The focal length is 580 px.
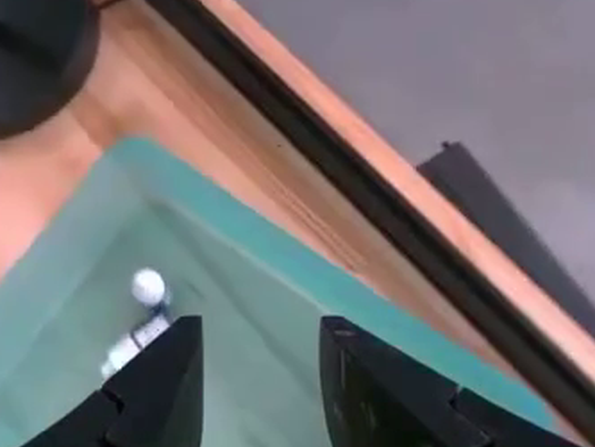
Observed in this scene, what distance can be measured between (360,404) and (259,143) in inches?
12.00

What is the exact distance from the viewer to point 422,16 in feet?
4.539

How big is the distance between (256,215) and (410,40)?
1.116 m

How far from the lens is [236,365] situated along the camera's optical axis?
1.096 feet

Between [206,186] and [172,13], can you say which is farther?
[172,13]

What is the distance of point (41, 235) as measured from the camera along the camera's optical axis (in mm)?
349

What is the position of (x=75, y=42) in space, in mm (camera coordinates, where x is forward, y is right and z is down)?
(368, -147, -121)

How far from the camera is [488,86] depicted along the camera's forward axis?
133.3 cm

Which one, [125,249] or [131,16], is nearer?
[125,249]

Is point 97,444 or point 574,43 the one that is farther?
point 574,43

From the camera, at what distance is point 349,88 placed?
132.5 cm

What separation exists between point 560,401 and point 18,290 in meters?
0.315

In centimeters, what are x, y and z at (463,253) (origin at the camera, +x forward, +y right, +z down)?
(34.6, 9.2, 1.7)

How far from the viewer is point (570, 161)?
4.217ft

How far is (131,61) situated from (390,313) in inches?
9.43

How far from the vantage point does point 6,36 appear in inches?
14.38

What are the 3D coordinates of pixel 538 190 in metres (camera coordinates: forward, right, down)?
(1.265, 0.480, -0.066)

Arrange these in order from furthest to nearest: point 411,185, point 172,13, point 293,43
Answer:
point 293,43, point 172,13, point 411,185

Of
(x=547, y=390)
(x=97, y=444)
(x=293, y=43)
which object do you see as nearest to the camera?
(x=97, y=444)

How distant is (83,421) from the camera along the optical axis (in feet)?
0.205

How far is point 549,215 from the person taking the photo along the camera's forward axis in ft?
4.096

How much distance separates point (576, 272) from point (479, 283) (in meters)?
0.978

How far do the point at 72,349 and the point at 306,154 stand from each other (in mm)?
189
